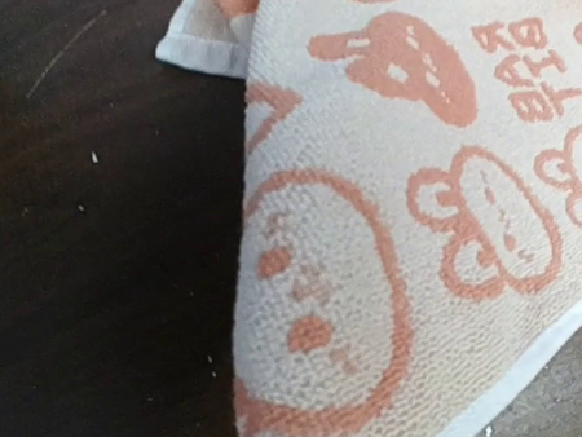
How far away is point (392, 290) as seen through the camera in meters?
0.10

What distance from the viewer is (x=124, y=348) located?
151mm

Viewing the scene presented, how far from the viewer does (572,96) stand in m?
0.16

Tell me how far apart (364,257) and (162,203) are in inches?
3.51

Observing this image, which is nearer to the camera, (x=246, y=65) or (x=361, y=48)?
(x=361, y=48)

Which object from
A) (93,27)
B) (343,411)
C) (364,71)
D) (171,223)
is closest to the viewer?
(343,411)

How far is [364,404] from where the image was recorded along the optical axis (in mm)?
85

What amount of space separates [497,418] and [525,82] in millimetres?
135

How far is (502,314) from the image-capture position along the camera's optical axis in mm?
116

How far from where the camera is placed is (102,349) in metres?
0.15

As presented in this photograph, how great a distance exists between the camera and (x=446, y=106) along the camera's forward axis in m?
0.14

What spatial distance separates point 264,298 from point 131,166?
0.323 feet

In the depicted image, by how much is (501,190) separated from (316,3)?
96mm

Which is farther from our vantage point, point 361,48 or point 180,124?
point 180,124

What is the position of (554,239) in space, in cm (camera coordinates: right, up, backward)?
(9.2, -0.6, -13.3)

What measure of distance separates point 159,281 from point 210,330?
26 mm

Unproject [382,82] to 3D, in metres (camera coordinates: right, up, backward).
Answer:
(0.030, 0.046, -0.139)

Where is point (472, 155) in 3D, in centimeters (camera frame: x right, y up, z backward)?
(6.1, 2.2, -13.9)

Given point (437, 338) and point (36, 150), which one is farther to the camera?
point (36, 150)

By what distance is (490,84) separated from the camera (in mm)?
154

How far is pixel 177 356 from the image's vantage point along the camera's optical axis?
0.15m

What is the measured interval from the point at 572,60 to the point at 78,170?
0.22m

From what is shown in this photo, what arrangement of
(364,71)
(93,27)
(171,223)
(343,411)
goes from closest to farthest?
(343,411), (364,71), (171,223), (93,27)
